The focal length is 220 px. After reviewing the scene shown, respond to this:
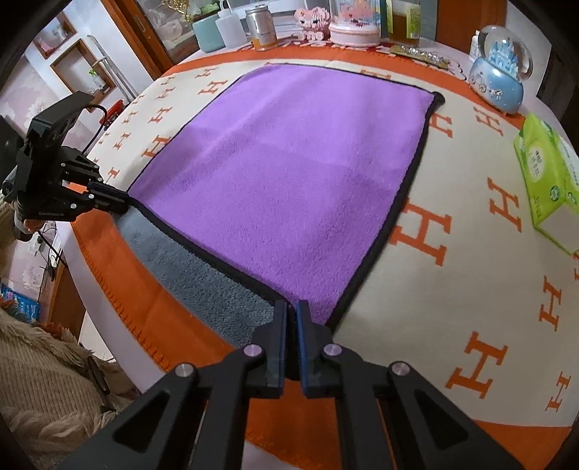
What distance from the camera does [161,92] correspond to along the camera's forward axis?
360 millimetres

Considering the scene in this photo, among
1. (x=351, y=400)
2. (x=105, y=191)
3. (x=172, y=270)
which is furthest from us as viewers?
(x=105, y=191)

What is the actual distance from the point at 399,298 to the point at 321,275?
56mm

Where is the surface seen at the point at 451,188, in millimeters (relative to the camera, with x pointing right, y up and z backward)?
(140, 53, -150)

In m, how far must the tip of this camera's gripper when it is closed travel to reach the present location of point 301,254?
0.04

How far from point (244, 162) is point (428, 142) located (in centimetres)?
18.3

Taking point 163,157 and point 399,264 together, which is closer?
point 399,264

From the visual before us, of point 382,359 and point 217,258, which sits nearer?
point 382,359

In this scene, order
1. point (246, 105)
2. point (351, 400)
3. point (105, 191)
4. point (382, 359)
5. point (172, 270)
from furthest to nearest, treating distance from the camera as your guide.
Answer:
point (246, 105) → point (105, 191) → point (172, 270) → point (382, 359) → point (351, 400)

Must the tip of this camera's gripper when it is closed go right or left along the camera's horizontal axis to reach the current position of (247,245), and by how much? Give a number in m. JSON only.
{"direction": "left", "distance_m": 0.033}

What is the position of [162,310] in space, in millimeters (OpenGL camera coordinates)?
(-111, -53, -163)

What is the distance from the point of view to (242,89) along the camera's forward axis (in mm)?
253

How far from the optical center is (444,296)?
0.12m

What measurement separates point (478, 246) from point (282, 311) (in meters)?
0.16

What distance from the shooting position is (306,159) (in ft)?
0.59

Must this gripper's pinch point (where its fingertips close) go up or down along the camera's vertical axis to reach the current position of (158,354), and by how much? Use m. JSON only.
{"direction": "down", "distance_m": 0.055}

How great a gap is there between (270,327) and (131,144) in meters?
0.41

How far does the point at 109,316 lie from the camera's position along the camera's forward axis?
175 millimetres

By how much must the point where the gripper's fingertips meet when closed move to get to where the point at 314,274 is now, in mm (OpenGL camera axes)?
(15, 19, -17)

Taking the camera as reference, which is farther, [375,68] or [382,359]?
[375,68]

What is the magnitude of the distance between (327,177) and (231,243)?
92 millimetres

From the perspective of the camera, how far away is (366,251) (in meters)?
0.14

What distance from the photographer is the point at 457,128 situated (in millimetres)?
171

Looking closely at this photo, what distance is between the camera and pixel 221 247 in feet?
0.55

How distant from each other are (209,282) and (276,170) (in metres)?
0.11

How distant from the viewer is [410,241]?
0.472 ft

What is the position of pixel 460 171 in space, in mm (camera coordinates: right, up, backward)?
(159, 73, -154)
